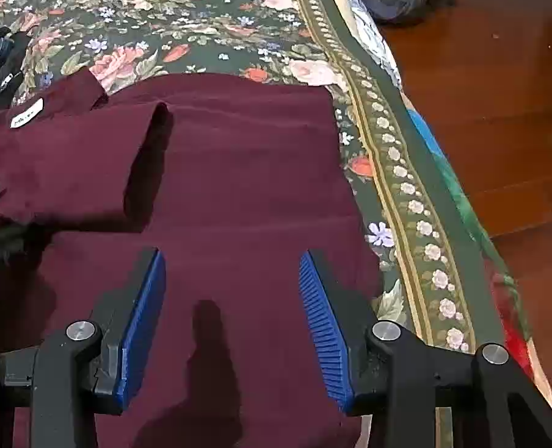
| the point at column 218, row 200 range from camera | 0.208 metres. |
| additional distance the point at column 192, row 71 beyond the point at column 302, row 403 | 0.158 metres. |
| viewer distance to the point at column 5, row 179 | 0.213 metres. |
